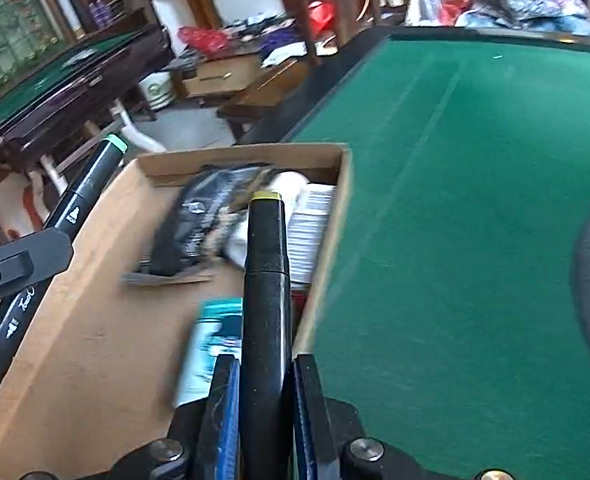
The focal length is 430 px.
1. If you measured straight from the point at (142, 64) to the point at (121, 470) with a ruler, what would you get? I need it in inches.
70.4 inches
2. If you measured straight from the point at (181, 128) to the point at (93, 178) with a ruler, what would you get? I need it in inches.
98.4 inches
3. If you measured straight from the point at (378, 255) to the point at (440, 246) with a ruler, what would you get? I need it in inches.
1.7 inches
